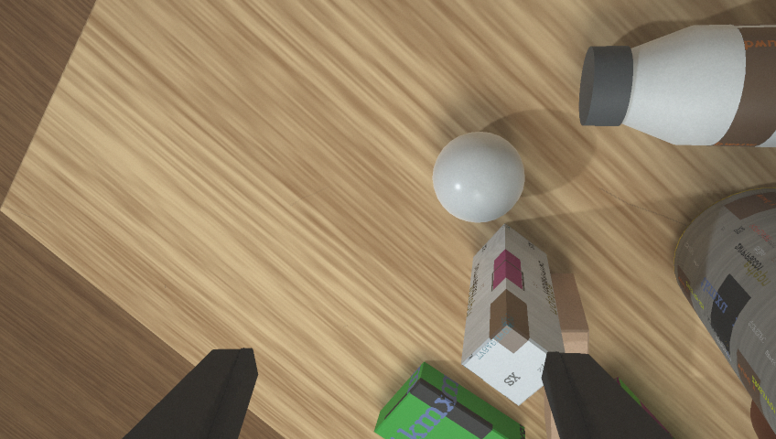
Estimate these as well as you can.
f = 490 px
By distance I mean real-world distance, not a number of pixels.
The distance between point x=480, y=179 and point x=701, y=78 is 8.1 centimetres.
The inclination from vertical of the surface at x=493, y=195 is 68°.
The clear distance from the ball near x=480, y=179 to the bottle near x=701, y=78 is 2.7 centimetres.
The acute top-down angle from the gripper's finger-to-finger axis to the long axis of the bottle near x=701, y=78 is 1°.
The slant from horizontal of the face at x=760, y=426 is 86°.
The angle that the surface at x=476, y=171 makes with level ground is 23°.
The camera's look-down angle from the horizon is 65°.
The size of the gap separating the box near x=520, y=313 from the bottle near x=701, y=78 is 5.9 centimetres.
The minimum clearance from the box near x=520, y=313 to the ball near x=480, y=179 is 1.2 centimetres.
